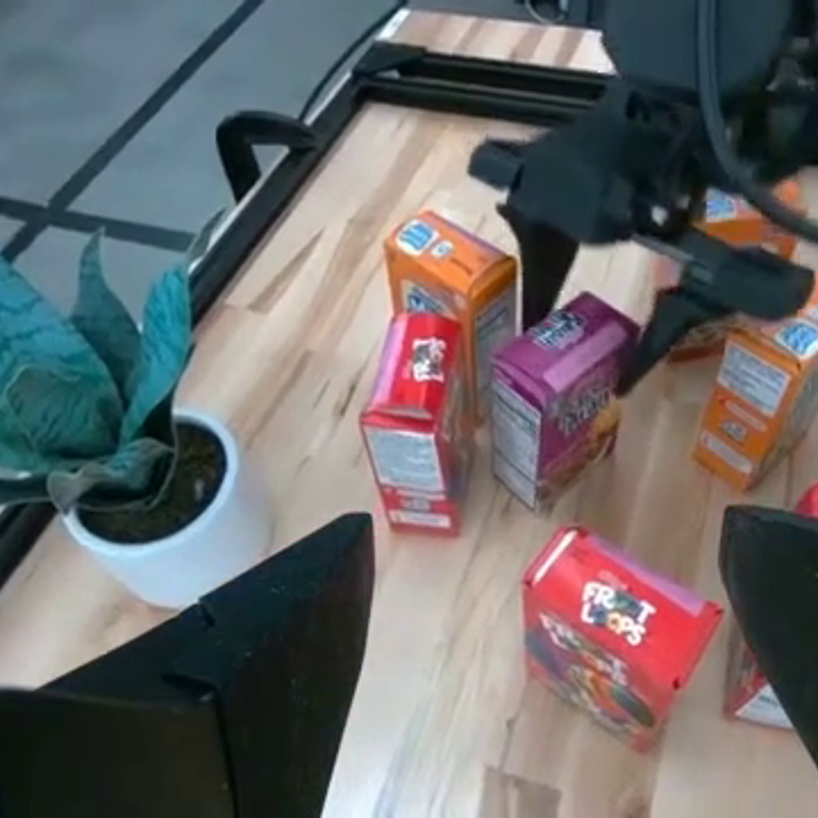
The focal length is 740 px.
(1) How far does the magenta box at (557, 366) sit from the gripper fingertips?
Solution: ~27.4 centimetres
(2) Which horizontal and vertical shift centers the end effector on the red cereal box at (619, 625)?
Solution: 4.7 centimetres right / 12.6 centimetres down
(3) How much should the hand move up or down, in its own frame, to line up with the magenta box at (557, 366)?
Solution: 5.0 centimetres down
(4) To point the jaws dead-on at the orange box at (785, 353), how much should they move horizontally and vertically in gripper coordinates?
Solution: 14.6 centimetres right / 4.2 centimetres down
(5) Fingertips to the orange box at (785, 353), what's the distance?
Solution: ~30.7 centimetres
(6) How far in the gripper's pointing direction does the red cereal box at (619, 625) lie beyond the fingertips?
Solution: ~15.4 centimetres
